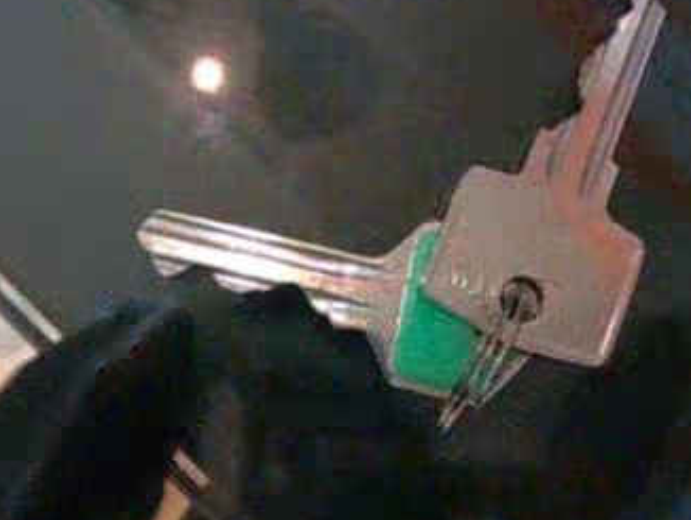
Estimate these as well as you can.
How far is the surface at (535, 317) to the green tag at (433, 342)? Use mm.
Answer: 12 mm
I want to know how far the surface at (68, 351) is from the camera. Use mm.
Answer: 87 mm
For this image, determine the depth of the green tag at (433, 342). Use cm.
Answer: 9.7 cm
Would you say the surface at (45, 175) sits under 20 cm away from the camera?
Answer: Yes
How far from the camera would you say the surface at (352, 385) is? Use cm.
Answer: 11.3 cm
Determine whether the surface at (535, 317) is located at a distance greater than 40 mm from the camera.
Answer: Yes
